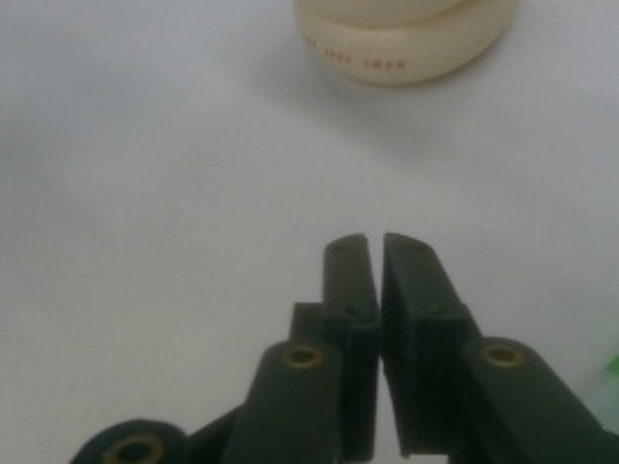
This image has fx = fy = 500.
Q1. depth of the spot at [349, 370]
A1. 7 centimeters

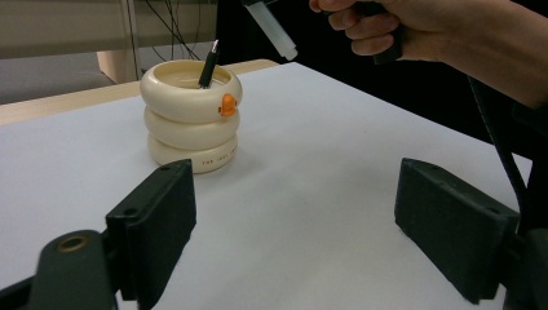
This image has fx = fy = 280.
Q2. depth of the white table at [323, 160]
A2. 37 centimeters

